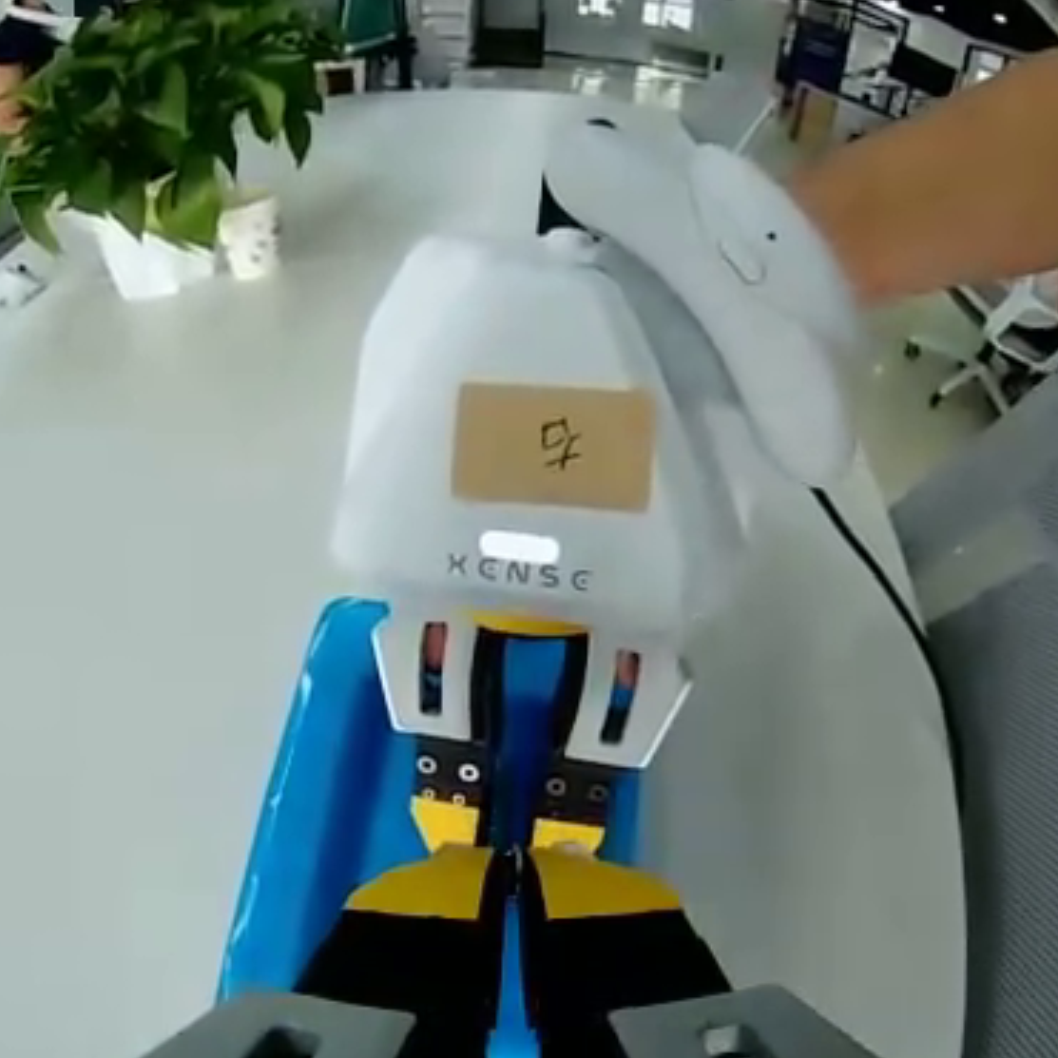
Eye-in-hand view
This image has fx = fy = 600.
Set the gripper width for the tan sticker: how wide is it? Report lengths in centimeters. Around 1.5 cm.
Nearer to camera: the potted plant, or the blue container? The blue container.
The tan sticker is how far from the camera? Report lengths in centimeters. Around 7.4 cm.
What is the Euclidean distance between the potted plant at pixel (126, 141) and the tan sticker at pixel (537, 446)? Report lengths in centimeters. Around 51.0 cm.
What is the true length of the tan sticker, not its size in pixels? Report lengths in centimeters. Around 2.5 cm.
